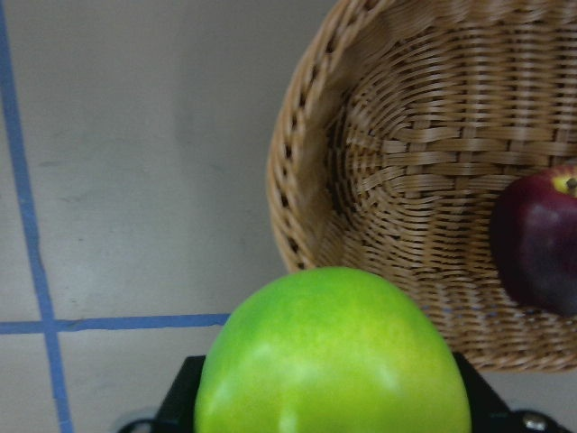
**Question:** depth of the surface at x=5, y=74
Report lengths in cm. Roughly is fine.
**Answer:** Roughly 26 cm

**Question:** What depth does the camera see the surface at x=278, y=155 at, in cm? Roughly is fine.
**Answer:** Roughly 22 cm

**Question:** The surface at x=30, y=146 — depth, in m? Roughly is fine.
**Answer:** Roughly 0.27 m

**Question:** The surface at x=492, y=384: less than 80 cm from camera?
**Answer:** Yes

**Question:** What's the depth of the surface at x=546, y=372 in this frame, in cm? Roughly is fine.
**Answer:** Roughly 27 cm

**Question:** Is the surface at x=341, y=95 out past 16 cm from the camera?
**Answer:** Yes

